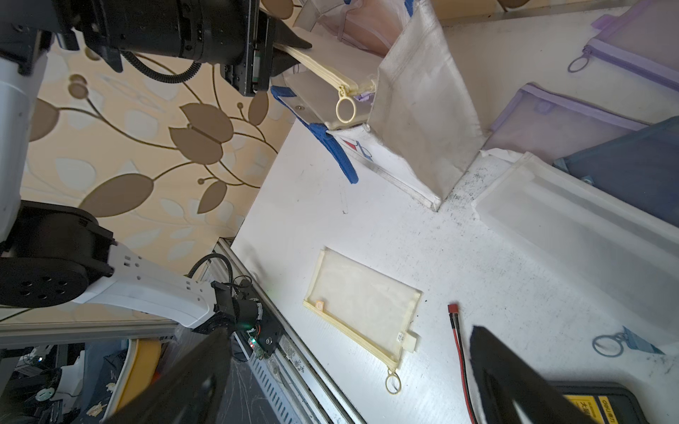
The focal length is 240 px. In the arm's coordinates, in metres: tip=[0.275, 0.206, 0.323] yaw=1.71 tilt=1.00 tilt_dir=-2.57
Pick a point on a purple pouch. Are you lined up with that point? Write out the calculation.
Purple pouch: at (545, 124)
Where the gripper would land if lowered vertically: (467, 326)
Error right in the image ~ 0.155 m
Error up in the image ~ 0.259 m
Image right, in the arm's axes = (cos(yaw), sin(yaw)) = (cos(1.71), sin(1.71)) = (-0.139, 0.990)
Image up, in the arm's axes = (-sin(yaw), cos(yaw)) = (-0.990, -0.139)
Move = error right * image right + error up * image up = 0.155 * (-0.139, 0.990) + 0.259 * (-0.990, -0.139) = (-0.278, 0.117) m
New position = tip + move = (0.275, 0.206) + (-0.278, 0.117) = (-0.003, 0.323) m
Length of the move = sqrt((-0.278)**2 + 0.117**2) = 0.302 m
Lined up (within 0.02 m)? 0.302 >= 0.02, so no
